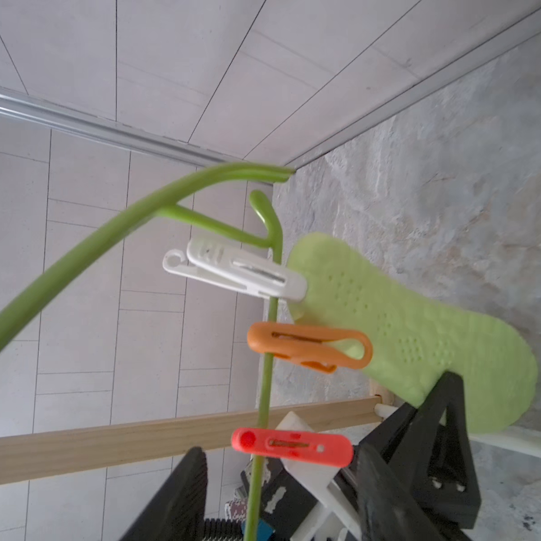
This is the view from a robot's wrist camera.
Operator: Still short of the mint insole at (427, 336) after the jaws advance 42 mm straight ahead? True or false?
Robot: True.
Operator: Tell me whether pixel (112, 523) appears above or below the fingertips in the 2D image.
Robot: Below.
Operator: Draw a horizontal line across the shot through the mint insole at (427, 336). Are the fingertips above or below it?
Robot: Below.
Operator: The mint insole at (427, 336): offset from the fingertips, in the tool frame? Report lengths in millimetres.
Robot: right: 94 / down: 24 / forward: 96
